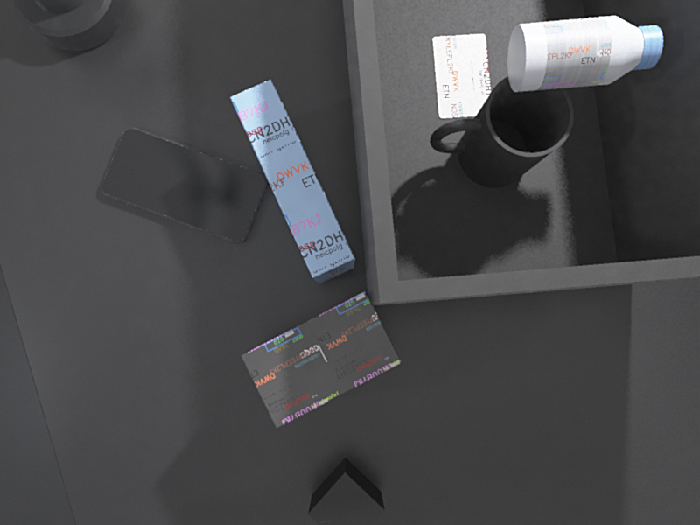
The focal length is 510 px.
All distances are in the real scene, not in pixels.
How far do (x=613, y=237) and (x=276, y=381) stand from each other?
13.98 inches

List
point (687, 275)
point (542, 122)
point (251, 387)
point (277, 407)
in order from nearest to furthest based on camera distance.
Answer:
point (687, 275) → point (277, 407) → point (542, 122) → point (251, 387)

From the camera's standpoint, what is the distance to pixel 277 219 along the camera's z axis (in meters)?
0.504

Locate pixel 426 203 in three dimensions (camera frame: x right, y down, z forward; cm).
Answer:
(7.6, -5.8, 50.4)

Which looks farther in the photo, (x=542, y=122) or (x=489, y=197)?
(x=489, y=197)

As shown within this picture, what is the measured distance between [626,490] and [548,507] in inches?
2.99

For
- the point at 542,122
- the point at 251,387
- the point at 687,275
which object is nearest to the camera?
the point at 687,275

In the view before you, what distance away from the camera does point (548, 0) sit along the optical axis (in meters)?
0.525

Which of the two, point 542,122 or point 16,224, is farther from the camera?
point 16,224

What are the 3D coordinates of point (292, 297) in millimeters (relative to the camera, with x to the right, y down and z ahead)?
(-56, 34, 497)

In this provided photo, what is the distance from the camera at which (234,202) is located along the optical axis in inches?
19.59

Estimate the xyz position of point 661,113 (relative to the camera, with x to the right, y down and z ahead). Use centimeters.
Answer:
(25.4, -12.1, 41.3)

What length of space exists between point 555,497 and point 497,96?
0.374m

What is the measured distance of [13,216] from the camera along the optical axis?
50.3 centimetres

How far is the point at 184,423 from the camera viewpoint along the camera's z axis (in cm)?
48.5

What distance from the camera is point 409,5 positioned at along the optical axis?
0.524 meters

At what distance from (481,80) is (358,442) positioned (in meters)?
0.378

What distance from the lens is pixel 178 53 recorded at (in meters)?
0.520

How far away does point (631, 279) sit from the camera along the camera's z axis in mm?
330

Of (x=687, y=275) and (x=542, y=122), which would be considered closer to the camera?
(x=687, y=275)

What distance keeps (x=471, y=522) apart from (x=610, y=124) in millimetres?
402

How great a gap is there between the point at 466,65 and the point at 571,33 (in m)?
0.164

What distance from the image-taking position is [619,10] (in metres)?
0.460
